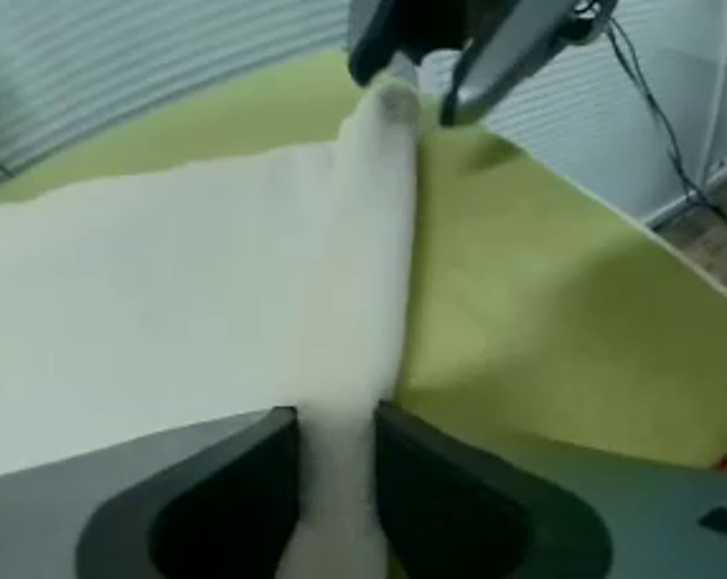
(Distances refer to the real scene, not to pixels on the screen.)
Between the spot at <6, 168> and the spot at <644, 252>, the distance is 774 mm.
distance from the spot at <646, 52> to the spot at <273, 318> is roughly 1071 mm
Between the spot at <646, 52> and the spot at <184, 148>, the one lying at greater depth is the spot at <646, 52>.
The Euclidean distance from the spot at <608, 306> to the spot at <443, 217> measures 87 mm.
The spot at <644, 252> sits 149 mm from the camera.
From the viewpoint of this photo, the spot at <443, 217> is 191 mm away.
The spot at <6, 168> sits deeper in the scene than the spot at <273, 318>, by 303 mm.
